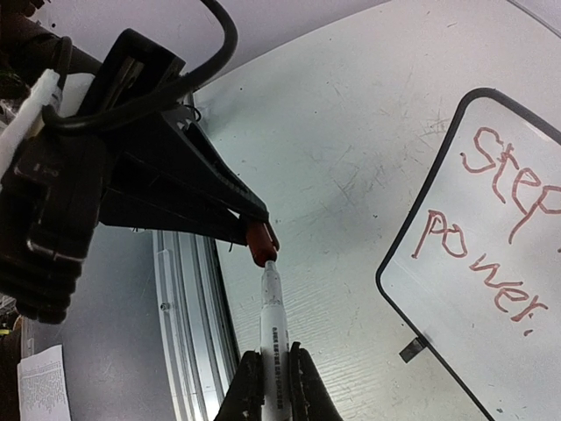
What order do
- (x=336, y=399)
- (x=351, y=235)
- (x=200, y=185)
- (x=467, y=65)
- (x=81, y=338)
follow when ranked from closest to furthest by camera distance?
(x=200, y=185)
(x=336, y=399)
(x=351, y=235)
(x=467, y=65)
(x=81, y=338)

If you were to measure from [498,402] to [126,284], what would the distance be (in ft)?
1.652

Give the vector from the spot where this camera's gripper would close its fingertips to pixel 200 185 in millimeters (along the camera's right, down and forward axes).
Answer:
(-34, -62, 37)

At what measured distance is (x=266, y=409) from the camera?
0.240 ft

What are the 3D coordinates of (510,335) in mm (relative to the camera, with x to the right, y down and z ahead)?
(172, 91, 156)

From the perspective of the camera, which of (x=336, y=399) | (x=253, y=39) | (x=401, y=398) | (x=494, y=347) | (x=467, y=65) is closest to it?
(x=494, y=347)

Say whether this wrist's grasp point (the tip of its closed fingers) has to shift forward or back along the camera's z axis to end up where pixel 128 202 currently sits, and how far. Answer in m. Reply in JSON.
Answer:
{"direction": "forward", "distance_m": 0.027}

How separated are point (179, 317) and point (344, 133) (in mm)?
335

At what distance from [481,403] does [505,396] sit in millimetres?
31

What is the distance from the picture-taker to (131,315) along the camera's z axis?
1.323 ft

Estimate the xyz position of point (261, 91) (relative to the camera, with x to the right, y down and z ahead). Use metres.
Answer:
(-0.018, -0.210, 0.509)

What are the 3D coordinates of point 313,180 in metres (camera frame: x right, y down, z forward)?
(0.054, -0.038, 0.389)

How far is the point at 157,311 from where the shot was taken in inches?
15.25

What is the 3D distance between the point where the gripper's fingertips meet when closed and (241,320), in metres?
0.267

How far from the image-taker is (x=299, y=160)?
41.1 cm

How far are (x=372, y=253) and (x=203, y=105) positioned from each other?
426 millimetres

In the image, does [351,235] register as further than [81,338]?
No

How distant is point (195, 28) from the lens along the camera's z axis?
50.2cm

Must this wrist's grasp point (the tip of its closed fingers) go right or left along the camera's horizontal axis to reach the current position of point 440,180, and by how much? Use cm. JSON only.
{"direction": "right", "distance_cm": 11.4}

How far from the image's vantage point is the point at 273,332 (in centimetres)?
9.5

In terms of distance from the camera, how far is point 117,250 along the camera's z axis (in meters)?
0.474

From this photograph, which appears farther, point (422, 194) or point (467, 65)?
point (467, 65)

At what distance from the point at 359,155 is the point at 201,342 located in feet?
1.020

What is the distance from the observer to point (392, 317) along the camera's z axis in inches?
11.09

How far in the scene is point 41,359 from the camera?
0.449 m

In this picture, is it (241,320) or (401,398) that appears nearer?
(401,398)

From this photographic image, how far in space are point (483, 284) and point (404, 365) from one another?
0.437ft
